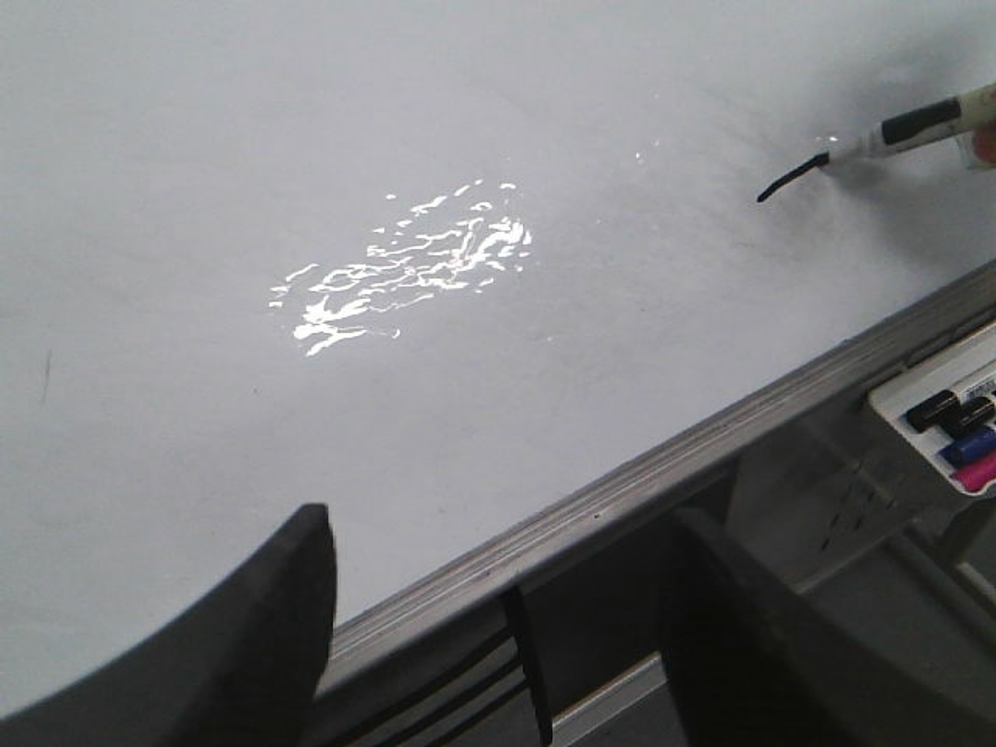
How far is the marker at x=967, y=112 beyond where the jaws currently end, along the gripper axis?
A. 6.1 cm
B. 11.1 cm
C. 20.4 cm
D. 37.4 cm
C. 20.4 cm

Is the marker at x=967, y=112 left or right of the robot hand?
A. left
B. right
B. right

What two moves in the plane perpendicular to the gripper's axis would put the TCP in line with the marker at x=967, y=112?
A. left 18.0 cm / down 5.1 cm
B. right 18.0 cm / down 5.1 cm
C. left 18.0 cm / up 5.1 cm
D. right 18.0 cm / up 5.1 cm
D. right 18.0 cm / up 5.1 cm

